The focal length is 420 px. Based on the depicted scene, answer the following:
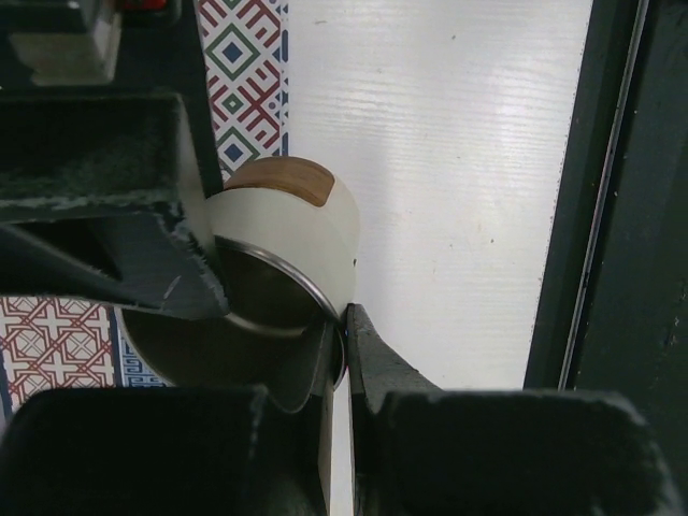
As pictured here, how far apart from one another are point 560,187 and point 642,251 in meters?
0.077

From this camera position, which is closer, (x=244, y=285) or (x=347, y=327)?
(x=347, y=327)

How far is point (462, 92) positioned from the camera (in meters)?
0.274

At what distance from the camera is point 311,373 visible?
0.085 meters

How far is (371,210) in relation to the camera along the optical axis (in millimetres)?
293

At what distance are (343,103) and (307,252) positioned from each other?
17.6 centimetres

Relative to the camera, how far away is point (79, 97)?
0.062 m

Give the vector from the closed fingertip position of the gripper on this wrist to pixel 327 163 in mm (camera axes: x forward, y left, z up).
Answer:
(135, 11, 85)

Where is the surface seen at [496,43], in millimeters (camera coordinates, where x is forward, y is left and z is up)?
(266, -95, 141)

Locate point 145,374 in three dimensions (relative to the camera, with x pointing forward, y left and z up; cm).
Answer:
(32.4, 15.5, -8.5)

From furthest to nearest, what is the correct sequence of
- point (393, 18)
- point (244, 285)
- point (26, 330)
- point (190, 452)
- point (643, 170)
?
1. point (26, 330)
2. point (643, 170)
3. point (393, 18)
4. point (244, 285)
5. point (190, 452)

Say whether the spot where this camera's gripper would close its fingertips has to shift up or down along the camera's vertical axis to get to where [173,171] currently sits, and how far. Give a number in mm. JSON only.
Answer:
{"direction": "up", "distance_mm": 30}

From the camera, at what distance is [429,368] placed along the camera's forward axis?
1.068 feet

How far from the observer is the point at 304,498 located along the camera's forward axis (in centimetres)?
6.8

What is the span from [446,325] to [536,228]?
95 mm

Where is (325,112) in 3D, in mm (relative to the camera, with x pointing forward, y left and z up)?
(276, 14, 100)

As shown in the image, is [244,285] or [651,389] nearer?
[244,285]

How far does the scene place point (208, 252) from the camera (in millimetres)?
93

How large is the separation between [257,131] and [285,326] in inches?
6.02

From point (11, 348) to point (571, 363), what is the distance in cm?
43.0

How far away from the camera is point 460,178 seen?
0.289 m

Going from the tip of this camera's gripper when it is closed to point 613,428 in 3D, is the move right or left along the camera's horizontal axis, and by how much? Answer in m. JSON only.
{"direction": "right", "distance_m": 0.022}

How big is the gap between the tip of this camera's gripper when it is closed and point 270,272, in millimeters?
41

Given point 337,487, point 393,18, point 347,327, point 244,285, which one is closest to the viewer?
point 347,327

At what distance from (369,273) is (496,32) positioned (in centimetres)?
17.7

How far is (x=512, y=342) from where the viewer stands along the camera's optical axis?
0.321 m

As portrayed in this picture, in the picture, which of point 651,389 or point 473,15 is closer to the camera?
point 473,15
